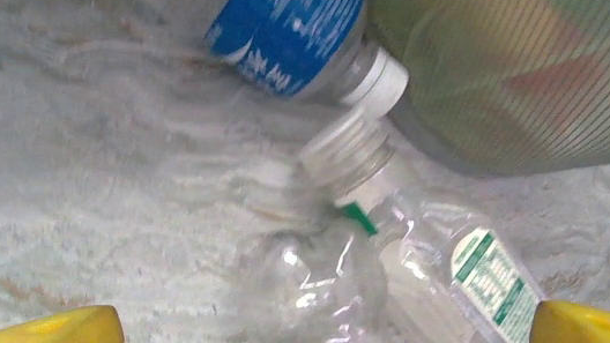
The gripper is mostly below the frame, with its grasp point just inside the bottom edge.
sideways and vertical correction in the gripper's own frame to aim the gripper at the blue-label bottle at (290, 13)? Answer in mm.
left: 13 mm, then up: 47 mm

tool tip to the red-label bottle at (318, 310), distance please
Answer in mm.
approximately 80 mm

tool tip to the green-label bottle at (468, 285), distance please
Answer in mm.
approximately 119 mm

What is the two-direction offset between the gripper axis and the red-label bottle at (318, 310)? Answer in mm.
left: 2 mm, then down: 53 mm

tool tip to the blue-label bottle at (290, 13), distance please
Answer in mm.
approximately 122 mm

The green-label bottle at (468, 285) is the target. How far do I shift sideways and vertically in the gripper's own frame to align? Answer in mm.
right: 62 mm, then down: 60 mm

